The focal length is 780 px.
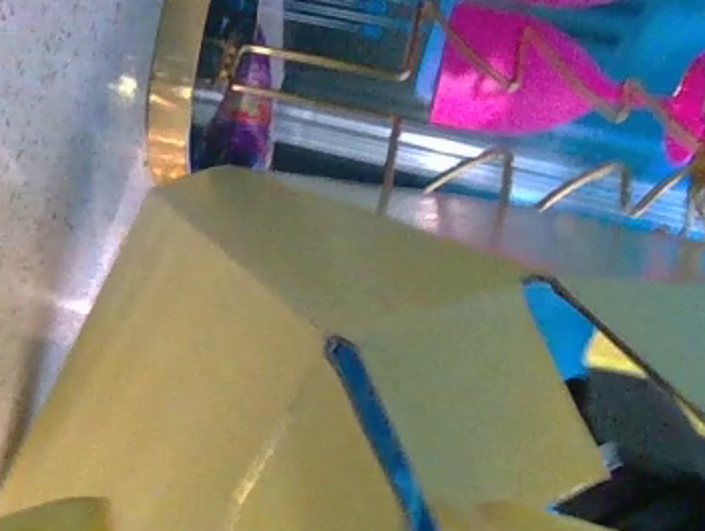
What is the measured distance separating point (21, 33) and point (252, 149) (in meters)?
0.28

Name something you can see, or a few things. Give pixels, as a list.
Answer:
- paper box (242,379)

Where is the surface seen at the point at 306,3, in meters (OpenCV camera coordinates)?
(-0.043, -0.240, 0.713)

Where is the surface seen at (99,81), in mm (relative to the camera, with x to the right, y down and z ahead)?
(-97, -70, 291)

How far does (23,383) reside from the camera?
11.17 inches

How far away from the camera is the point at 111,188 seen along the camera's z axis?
33.5 cm

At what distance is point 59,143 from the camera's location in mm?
266

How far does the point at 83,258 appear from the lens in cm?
32.0

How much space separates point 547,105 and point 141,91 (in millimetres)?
249

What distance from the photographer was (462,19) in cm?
49.5

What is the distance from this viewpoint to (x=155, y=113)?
0.36 meters

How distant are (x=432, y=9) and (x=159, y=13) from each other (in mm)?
226

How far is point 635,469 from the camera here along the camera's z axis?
0.29 m

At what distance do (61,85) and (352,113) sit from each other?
2.052 feet

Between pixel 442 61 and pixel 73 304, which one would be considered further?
pixel 442 61

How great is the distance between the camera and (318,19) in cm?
73.3

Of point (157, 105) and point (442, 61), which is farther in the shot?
point (442, 61)
